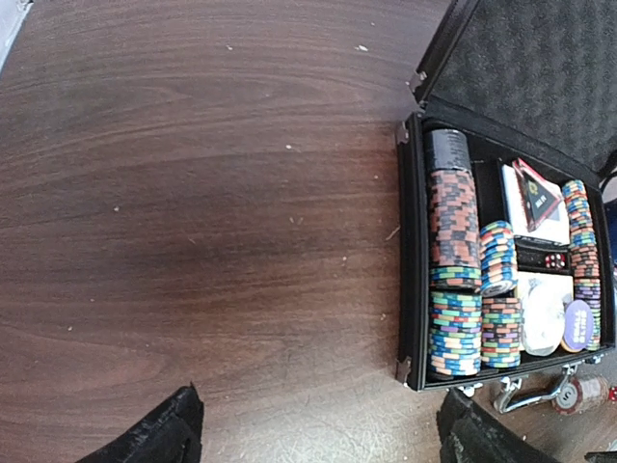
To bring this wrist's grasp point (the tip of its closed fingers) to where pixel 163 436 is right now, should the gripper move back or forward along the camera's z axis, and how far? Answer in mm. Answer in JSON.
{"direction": "back", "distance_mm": 26}

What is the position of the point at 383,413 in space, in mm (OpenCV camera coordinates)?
(47, 123, 207)

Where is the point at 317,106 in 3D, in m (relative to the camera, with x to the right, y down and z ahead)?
(0.001, -0.108, 0.246)

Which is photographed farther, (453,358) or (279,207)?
(279,207)

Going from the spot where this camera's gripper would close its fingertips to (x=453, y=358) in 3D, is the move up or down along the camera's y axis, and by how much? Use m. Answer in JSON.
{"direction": "down", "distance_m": 0.021}

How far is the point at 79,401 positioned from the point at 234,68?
27.4cm

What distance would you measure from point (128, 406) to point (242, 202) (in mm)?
157

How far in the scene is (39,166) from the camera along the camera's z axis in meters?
0.178

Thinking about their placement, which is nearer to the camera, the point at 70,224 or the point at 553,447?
the point at 70,224

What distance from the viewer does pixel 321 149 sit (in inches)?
9.38

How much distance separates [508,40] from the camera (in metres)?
0.185

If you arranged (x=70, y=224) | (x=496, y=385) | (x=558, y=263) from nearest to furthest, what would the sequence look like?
(x=70, y=224) → (x=496, y=385) → (x=558, y=263)

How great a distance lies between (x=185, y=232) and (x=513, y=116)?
28.9 centimetres

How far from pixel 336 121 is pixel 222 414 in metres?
0.230

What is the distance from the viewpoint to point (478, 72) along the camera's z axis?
211 mm

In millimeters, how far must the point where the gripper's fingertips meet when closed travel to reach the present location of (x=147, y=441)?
53

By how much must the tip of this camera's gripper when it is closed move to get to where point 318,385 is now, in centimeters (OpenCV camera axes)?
(0.0, 4.2, 10.8)

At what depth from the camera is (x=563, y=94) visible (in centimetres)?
21.9

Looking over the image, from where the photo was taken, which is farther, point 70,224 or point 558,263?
point 558,263

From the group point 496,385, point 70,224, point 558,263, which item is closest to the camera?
point 70,224

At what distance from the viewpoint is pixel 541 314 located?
0.729 ft

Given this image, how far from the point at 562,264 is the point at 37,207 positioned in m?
0.458

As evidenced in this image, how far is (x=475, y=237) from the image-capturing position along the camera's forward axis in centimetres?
20.4

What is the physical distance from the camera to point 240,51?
241 millimetres

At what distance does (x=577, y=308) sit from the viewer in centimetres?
23.1

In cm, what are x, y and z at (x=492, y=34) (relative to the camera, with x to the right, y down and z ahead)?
(13.0, -15.3, 18.3)

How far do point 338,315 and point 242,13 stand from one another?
283 millimetres
